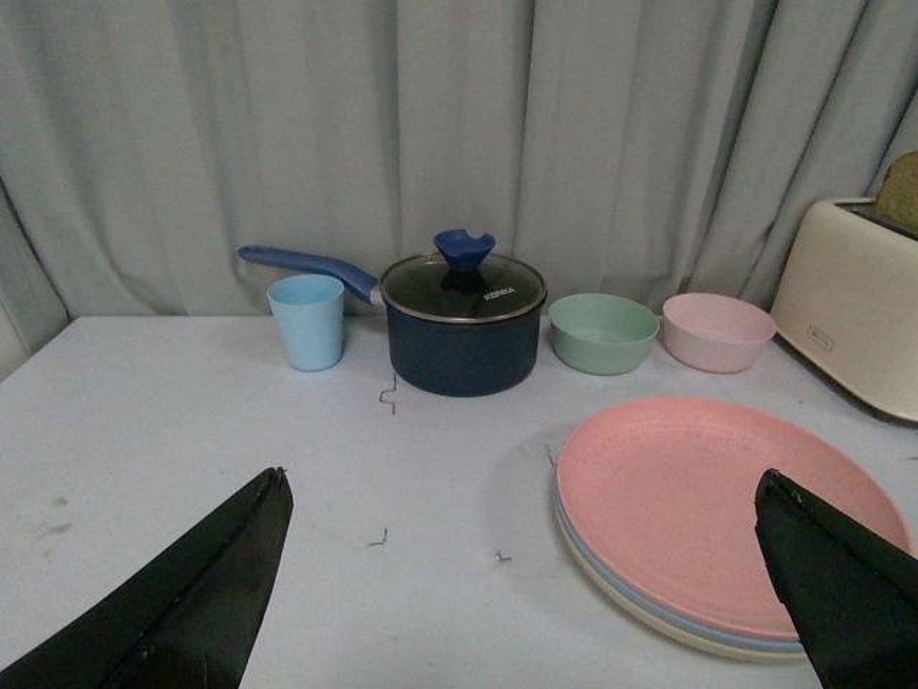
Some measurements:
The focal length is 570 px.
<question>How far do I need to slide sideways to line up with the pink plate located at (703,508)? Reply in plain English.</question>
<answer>The side-to-side move that centers the gripper on the pink plate located at (703,508) is 6.9 in right.</answer>
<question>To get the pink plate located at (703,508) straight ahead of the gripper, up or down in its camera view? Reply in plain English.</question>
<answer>The gripper, to aim squarely at the pink plate located at (703,508), must move in the image down.</answer>
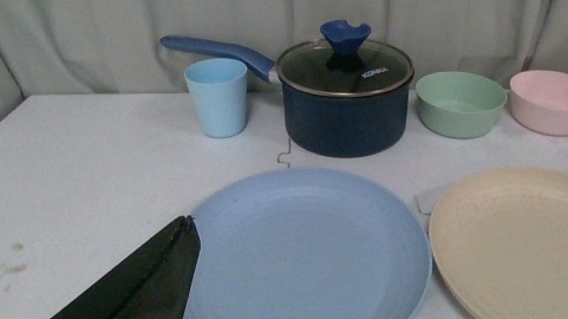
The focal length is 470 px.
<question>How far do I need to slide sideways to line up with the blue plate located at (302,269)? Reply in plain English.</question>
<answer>The side-to-side move that centers the gripper on the blue plate located at (302,269) is 1.6 in left.</answer>
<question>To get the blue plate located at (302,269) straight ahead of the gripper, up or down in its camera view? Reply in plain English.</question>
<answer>The gripper, to aim squarely at the blue plate located at (302,269), must move in the image down.</answer>
